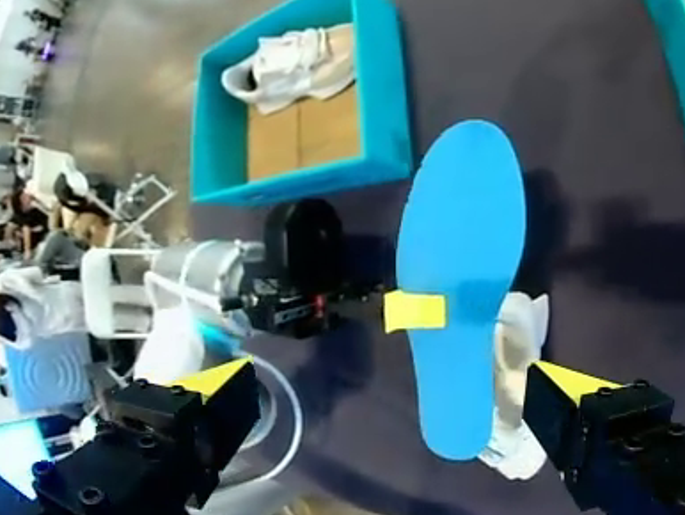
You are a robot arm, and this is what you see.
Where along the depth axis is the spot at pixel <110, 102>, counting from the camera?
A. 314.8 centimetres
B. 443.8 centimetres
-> A
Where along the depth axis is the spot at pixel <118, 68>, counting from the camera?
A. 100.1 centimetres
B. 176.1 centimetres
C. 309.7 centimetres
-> C
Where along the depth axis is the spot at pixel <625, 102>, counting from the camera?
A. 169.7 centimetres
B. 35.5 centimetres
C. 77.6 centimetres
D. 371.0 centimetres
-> B
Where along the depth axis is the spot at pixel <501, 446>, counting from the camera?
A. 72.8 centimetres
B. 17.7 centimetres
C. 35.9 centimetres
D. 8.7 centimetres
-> C
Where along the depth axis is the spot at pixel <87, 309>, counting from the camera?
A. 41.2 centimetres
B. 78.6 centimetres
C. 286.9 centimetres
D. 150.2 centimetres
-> D
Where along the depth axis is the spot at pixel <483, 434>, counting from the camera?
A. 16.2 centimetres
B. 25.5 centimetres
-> B
